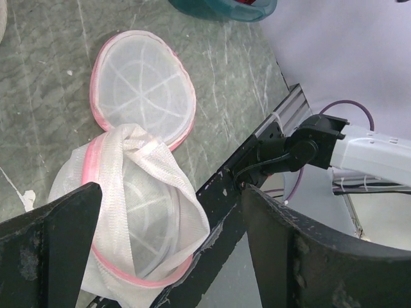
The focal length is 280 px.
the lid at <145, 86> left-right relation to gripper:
left
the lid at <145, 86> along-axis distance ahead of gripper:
22.9 centimeters
